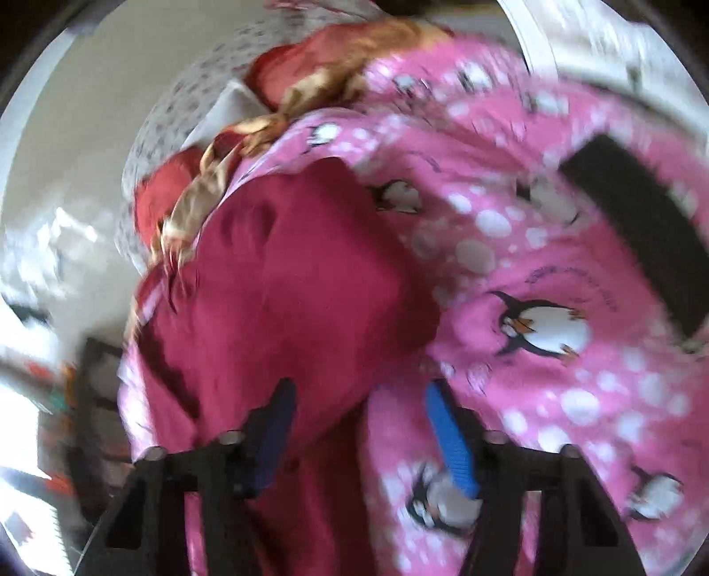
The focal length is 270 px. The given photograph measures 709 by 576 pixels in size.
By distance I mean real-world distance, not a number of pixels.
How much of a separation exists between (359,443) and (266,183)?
0.243 metres

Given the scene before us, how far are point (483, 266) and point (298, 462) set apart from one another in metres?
0.170

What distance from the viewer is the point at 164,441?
28.7 centimetres

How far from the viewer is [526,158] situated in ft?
0.525

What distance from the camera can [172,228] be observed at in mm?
368

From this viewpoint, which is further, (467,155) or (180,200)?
(180,200)

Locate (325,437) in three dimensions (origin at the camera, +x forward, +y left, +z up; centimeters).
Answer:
(16.4, 1.9, -7.9)

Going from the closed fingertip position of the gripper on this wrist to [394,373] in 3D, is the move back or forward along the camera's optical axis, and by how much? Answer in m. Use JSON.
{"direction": "forward", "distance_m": 0.037}

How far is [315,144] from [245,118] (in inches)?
22.37

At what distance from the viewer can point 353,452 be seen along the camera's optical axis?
158 millimetres

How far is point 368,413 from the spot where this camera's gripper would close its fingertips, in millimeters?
43

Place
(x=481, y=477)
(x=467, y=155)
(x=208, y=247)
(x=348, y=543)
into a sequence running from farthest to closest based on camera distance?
(x=208, y=247)
(x=467, y=155)
(x=348, y=543)
(x=481, y=477)

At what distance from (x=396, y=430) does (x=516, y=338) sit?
0.280 feet

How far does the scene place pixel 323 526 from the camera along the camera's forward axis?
0.435 ft

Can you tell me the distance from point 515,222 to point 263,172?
11.07 inches

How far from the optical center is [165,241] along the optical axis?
1.300 feet

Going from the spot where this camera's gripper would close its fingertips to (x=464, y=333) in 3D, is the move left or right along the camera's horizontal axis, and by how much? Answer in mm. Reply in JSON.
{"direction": "right", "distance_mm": 62}

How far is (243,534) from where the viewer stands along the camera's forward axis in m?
0.043

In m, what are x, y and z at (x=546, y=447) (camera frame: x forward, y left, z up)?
(0.104, -0.099, -0.069)

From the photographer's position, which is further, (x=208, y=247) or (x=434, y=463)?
(x=208, y=247)

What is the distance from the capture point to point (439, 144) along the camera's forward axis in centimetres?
17.0

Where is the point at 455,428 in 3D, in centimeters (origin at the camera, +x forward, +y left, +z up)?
(8.1, -3.3, -3.8)

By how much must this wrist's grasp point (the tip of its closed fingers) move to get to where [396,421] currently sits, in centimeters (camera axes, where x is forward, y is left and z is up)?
(2.2, -2.3, -2.6)

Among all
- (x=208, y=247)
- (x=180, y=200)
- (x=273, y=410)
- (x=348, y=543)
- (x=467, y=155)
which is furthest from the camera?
(x=180, y=200)

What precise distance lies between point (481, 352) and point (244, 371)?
18.4cm

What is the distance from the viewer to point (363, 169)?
8.40 inches
